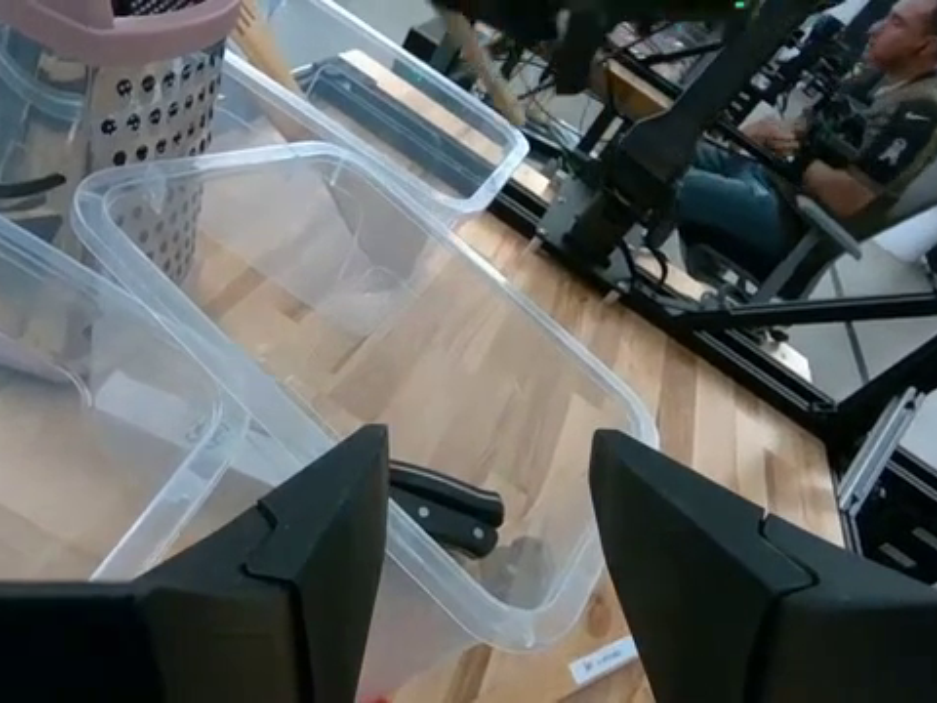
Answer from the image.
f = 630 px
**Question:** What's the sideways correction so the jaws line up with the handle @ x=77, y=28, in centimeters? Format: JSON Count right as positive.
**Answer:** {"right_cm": -14.7}

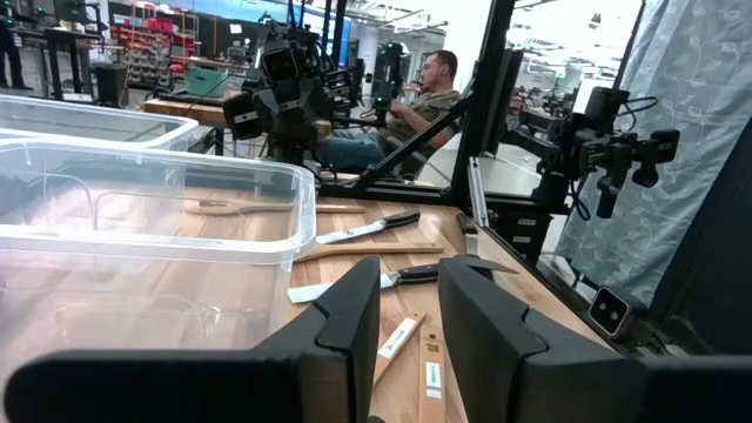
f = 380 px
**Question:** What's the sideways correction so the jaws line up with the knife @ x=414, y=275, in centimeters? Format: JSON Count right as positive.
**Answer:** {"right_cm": 3.6}

